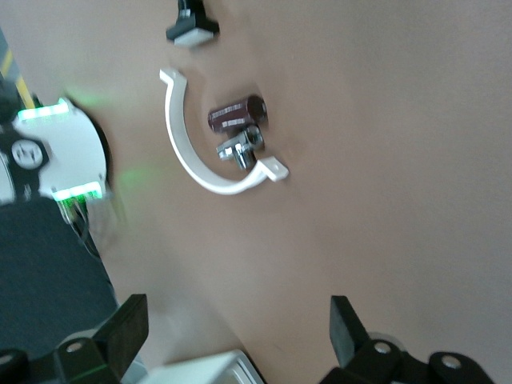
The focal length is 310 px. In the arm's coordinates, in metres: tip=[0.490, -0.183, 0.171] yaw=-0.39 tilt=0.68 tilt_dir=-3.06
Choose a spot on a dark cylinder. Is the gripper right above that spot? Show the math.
Dark cylinder: pixel (237, 114)
Where the gripper would land: (356, 202)
Gap right in the image ≈ -0.121 m
Gap up in the image ≈ 0.079 m
Image right, in the arm's axes = (cos(yaw), sin(yaw)) = (cos(-0.39), sin(-0.39)) = (0.925, -0.380)
Image up, in the arm's axes = (-sin(yaw), cos(yaw)) = (0.380, 0.925)
Move = gap right × image right + gap up × image up = -0.121 × (0.925, -0.380) + 0.079 × (0.380, 0.925) = (-0.082, 0.119) m
New position = tip + move = (0.490, -0.183) + (-0.082, 0.119) = (0.408, -0.064) m
Distance to move = √((-0.082)² + 0.119²) = 0.145 m
Lined up (within 0.02 m)? 0.145 ≥ 0.02, so no
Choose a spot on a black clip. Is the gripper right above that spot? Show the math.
Black clip: pixel (191, 24)
Where the gripper would land: (356, 202)
Gap right in the image ≈ -0.173 m
Gap up in the image ≈ 0.165 m
Image right, in the arm's axes = (cos(yaw), sin(yaw)) = (cos(-0.39), sin(-0.39)) = (0.925, -0.380)
Image up, in the arm's axes = (-sin(yaw), cos(yaw)) = (0.380, 0.925)
Move = gap right × image right + gap up × image up = -0.173 × (0.925, -0.380) + 0.165 × (0.380, 0.925) = (-0.097, 0.218) m
New position = tip + move = (0.490, -0.183) + (-0.097, 0.218) = (0.393, 0.035) m
Distance to move = √((-0.097)² + 0.218²) = 0.239 m
Lined up (within 0.02 m)? 0.239 ≥ 0.02, so no
